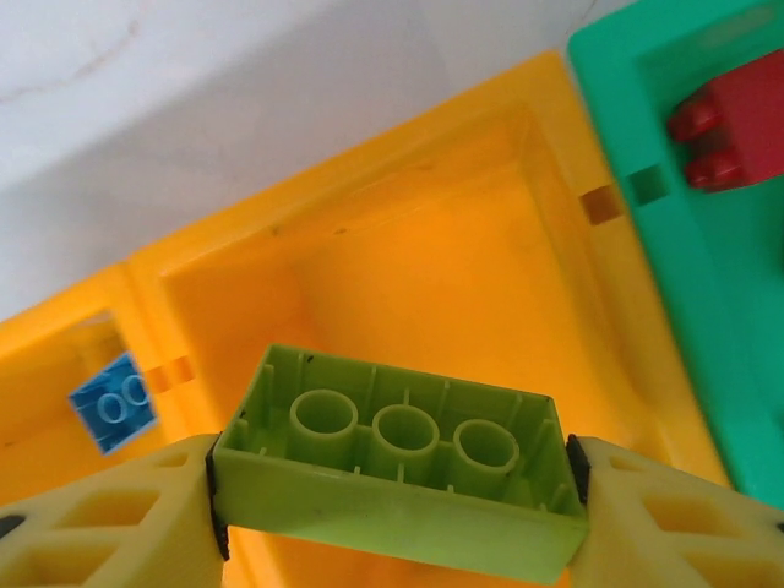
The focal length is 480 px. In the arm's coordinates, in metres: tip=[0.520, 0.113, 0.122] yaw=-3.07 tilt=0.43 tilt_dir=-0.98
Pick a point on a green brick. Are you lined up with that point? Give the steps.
Green brick: at (392, 478)
Spot straight below the gripper: (396, 466)
Gap right in the image ≈ 0.001 m
Gap up in the image ≈ 0.004 m
Image right, in the arm's axes = (cos(yaw), sin(yaw)) = (cos(-3.07), sin(-3.07)) = (-0.997, -0.072)
Image up, in the arm's axes = (-sin(yaw), cos(yaw)) = (0.072, -0.997)
Move = gap right × image right + gap up × image up = 0.001 × (-0.997, -0.072) + 0.004 × (0.072, -0.997) = (-0.001, -0.004) m
New position = tip + move = (0.520, 0.113) + (-0.001, -0.004) = (0.519, 0.109) m
Distance to move = √((-0.001)² + (-0.004)²) = 0.004 m
Lined up (within 0.02 m)? 0.004 < 0.02, so yes
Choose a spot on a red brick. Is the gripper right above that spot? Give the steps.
Red brick: at (735, 116)
Spot straight below the gripper: (396, 466)
Gap right in the image ≈ 0.079 m
Gap up in the image ≈ 0.079 m
Image right, in the arm's axes = (cos(yaw), sin(yaw)) = (cos(-3.07), sin(-3.07)) = (-0.997, -0.072)
Image up, in the arm's axes = (-sin(yaw), cos(yaw)) = (0.072, -0.997)
Move = gap right × image right + gap up × image up = 0.079 × (-0.997, -0.072) + 0.079 × (0.072, -0.997) = (-0.073, -0.084) m
New position = tip + move = (0.520, 0.113) + (-0.073, -0.084) = (0.447, 0.029) m
Distance to move = √((-0.073)² + (-0.084)²) = 0.111 m
Lined up (within 0.02 m)? 0.111 ≥ 0.02, so no
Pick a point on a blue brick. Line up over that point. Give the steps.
Blue brick: at (113, 404)
Spot straight below the gripper: (396, 466)
Gap right in the image ≈ -0.141 m
Gap up in the image ≈ -0.024 m (measured in the arm's xy plane; from this camera angle, the point appears above the landing spot)
Image right, in the arm's axes = (cos(yaw), sin(yaw)) = (cos(-3.07), sin(-3.07)) = (-0.997, -0.072)
Image up, in the arm's axes = (-sin(yaw), cos(yaw)) = (0.072, -0.997)
Move = gap right × image right + gap up × image up = -0.141 × (-0.997, -0.072) + (-0.024) × (0.072, -0.997) = (0.139, 0.034) m
New position = tip + move = (0.520, 0.113) + (0.139, 0.034) = (0.659, 0.147) m
Distance to move = √(0.139² + 0.034²) = 0.143 m
Already lined up (within 0.02 m)? 0.143 ≥ 0.02, so no
